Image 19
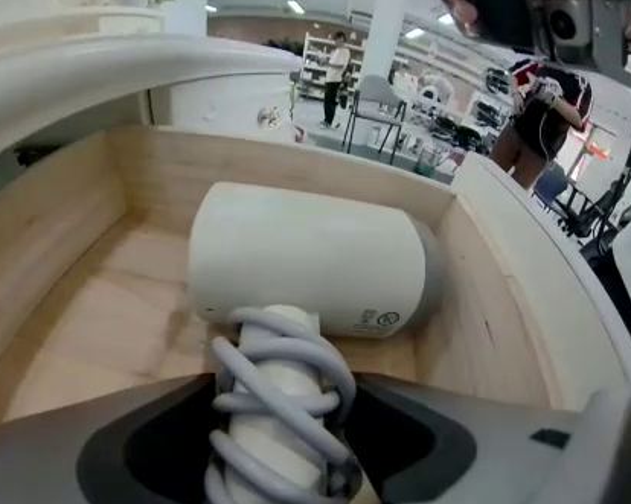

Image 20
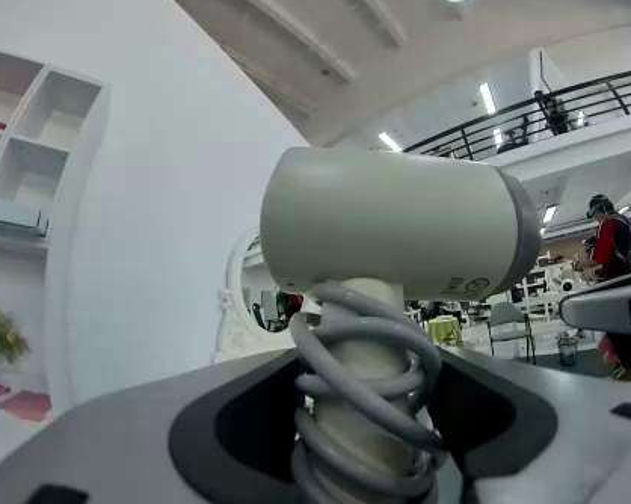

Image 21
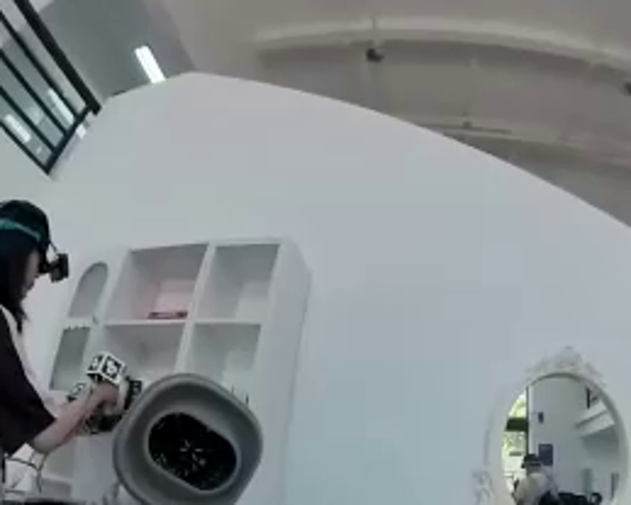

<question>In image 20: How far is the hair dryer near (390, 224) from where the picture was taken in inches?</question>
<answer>Around 3.7 inches.</answer>
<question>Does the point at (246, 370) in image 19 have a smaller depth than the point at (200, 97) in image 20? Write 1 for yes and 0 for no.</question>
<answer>1</answer>
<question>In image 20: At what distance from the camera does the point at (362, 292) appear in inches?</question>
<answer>Around 3.9 inches.</answer>
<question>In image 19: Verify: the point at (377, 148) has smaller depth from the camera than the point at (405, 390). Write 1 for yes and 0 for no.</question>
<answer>0</answer>
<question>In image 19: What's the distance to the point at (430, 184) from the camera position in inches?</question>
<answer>Around 5.7 inches.</answer>
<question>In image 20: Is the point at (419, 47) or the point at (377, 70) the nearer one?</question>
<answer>The point at (419, 47).</answer>
